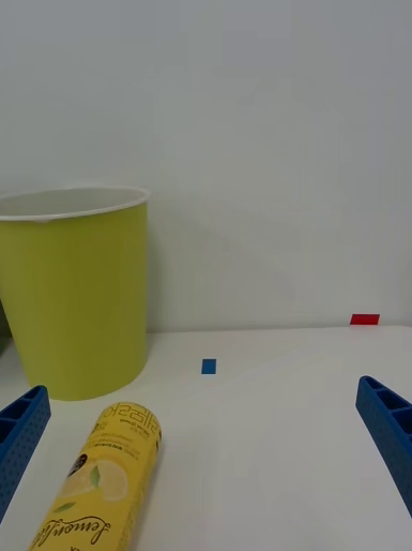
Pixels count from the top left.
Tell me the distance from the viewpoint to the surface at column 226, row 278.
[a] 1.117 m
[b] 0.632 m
[b] 0.632 m

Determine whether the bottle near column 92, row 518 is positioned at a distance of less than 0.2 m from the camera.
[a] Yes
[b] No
[b] No

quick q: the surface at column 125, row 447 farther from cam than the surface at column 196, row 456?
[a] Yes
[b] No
[b] No

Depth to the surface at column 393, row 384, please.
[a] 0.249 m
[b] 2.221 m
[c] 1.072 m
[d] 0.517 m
[d] 0.517 m

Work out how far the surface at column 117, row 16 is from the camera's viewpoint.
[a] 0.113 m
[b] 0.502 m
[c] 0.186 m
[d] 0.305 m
[b] 0.502 m

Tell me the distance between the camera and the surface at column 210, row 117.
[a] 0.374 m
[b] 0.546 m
[b] 0.546 m

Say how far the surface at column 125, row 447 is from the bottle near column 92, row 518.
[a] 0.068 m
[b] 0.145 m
[a] 0.068 m

